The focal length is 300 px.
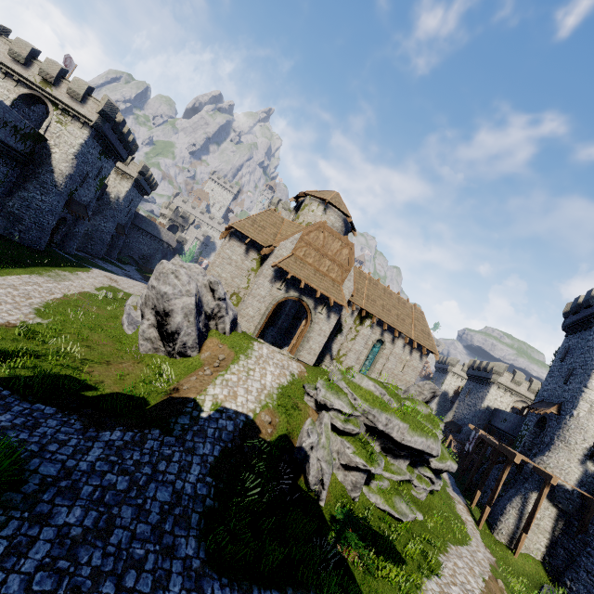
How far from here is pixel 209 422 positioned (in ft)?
36.1

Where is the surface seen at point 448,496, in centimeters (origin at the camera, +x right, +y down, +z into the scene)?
(1203, 1578, 2355)

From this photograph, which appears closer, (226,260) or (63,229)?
(226,260)

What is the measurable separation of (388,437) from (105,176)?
1740 inches

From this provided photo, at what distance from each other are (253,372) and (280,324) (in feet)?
45.3

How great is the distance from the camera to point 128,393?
1245 cm

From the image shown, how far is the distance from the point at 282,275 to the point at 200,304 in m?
6.13

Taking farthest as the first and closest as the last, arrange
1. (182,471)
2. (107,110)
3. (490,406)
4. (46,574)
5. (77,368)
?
(490,406) → (107,110) → (77,368) → (182,471) → (46,574)

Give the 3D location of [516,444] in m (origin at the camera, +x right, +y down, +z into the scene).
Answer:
(22.31, 14.95, 30.19)

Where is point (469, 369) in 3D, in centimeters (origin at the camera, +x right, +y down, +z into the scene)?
(3311, 1401, 5712)

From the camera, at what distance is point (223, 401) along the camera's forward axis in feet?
40.2

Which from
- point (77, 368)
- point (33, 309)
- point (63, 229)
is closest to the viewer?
point (77, 368)

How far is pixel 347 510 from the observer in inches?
437

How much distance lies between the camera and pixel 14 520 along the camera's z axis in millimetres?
5797

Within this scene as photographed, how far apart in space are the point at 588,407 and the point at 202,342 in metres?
28.5

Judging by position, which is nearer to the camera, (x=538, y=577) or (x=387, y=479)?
(x=387, y=479)

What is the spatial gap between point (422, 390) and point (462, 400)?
125 ft

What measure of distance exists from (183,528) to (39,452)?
4080 millimetres

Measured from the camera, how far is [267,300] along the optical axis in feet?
65.0

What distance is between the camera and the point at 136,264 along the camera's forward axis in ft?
215

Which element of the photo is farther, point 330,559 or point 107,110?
point 107,110

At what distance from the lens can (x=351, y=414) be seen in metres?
15.1

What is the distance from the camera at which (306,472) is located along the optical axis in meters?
12.7
